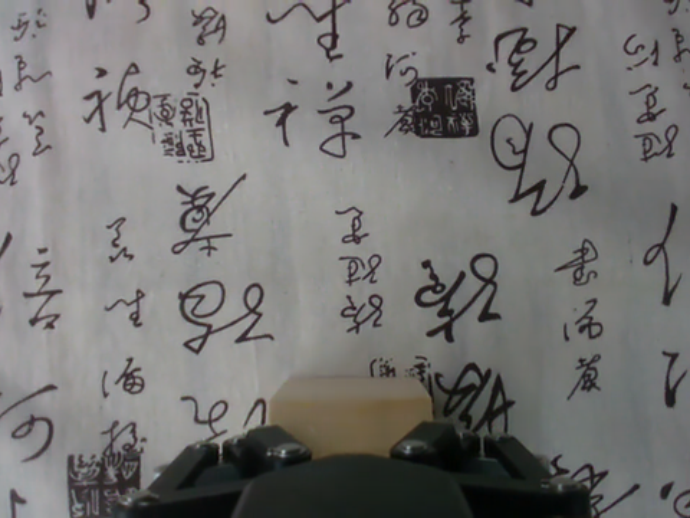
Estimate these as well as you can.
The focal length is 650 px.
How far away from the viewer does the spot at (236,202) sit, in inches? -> 11.9
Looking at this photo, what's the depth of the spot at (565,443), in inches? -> 11.5
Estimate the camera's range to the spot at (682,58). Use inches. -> 11.8
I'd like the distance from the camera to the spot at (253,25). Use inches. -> 12.0
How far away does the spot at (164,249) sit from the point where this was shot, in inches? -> 11.9
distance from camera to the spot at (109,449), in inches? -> 11.7
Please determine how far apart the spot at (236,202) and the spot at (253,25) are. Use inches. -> 3.3
